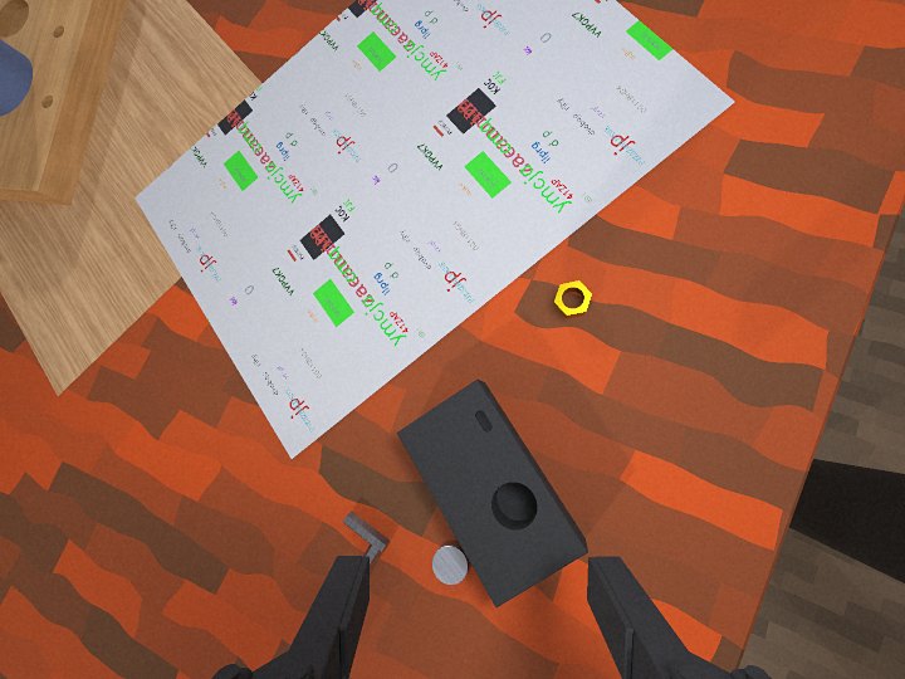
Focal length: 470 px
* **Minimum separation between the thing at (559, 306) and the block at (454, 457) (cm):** 5.3
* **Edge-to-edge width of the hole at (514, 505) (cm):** 2.0
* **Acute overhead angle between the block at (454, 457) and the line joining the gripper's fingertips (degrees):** 57
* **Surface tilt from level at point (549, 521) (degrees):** 0
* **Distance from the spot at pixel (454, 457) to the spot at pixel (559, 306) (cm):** 8.9
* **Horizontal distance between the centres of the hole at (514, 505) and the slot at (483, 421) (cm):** 3.9
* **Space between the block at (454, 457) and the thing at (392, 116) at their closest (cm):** 2.9
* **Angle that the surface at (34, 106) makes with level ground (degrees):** 0
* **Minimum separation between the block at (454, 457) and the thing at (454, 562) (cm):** 0.7
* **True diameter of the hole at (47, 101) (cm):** 1.0
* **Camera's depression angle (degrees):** 74
